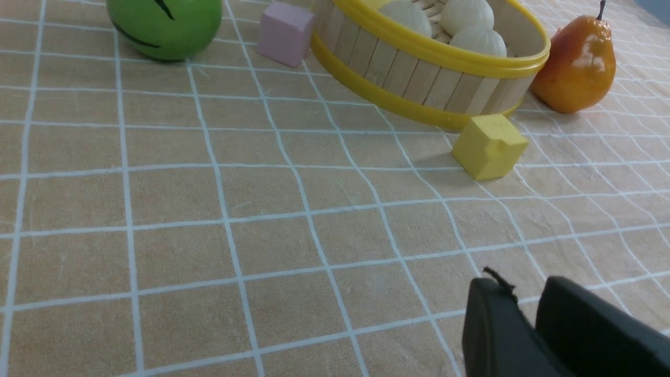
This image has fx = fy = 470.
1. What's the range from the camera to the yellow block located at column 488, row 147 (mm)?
The camera is 334 mm from the yellow block located at column 488, row 147.
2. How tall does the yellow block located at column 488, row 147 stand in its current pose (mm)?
It stands 35 mm high.
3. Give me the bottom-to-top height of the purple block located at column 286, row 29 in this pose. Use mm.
It's 33 mm tall.
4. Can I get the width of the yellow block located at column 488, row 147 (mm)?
Around 47 mm across.
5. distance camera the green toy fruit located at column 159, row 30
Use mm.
I'd say 305 mm.
